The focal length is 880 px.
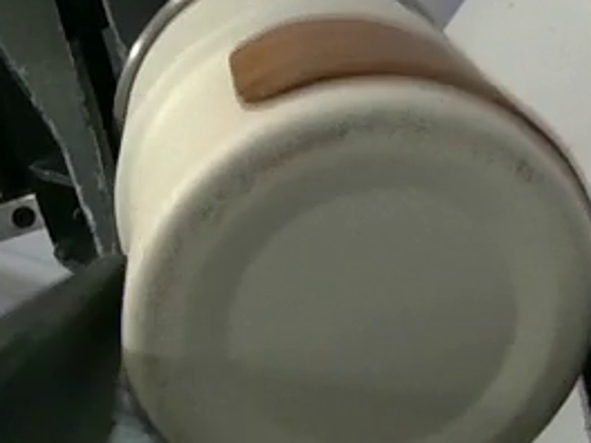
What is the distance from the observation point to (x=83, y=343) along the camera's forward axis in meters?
0.12

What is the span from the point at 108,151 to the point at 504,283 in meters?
0.11

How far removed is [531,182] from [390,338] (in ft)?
0.09

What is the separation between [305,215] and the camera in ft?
0.35

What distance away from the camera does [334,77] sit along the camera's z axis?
0.11m

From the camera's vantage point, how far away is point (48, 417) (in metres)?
0.11

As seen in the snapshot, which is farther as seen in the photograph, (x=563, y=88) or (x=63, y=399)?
(x=563, y=88)

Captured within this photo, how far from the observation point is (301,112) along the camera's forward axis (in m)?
0.10

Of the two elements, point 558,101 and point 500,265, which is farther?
point 558,101

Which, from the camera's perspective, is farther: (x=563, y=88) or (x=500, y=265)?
(x=563, y=88)

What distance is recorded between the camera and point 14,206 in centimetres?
23.9

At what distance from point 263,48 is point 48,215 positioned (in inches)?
4.72

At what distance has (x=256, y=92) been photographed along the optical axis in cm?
11.1

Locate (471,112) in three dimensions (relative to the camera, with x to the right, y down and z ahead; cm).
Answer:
(2.1, -1.3, 10.5)

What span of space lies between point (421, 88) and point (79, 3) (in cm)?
13.0

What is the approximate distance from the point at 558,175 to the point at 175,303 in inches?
1.98

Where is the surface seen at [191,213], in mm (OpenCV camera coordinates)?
(-12, -1, 105)

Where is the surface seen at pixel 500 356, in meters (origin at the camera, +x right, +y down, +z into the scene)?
(0.027, 0.018, 0.117)

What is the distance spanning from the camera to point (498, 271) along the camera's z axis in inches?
4.42

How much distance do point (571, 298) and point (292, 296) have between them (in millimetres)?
37

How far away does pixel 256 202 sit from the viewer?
0.10 m
